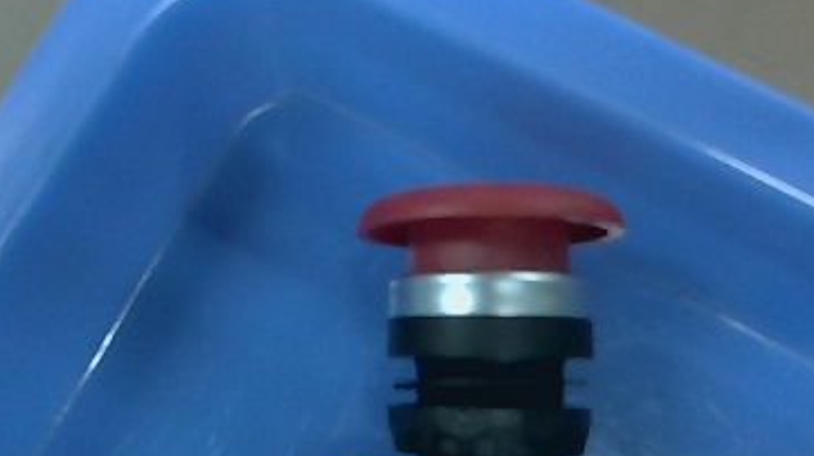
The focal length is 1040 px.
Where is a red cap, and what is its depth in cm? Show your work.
Location: (457, 228)
Edge pixels: (358, 229), (621, 225)
Apparent size = sqrt((621 - 358)^2 + (229 - 225)^2) = 263 px
Physical size: about 3.6 cm
Depth = focal length * physical size / apparent size = 1040 * 3.6 / 263 = 14.2 cm
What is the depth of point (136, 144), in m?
0.164
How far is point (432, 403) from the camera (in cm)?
14.0
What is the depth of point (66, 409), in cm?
17.1
